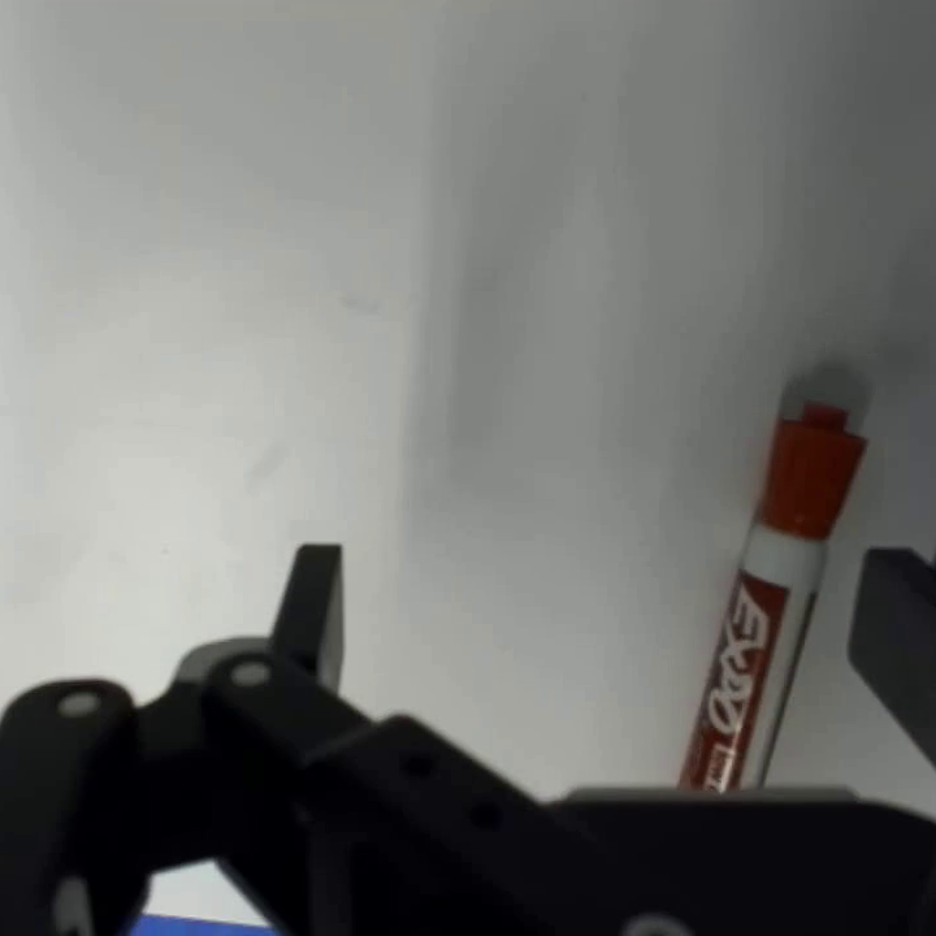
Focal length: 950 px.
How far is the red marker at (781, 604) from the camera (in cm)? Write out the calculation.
Real size ≈ 1.7 cm
Edges: (734, 590), (809, 613)
Size in the image = √((809 − 734)² + (613 − 590)²) = 78 px
Distance from the camera = focal length × real size ÷ size in the image = 950 × 1.7 ÷ 78 = 20.7 cm
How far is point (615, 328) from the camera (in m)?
0.212
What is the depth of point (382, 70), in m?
0.202
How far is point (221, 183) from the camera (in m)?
0.208
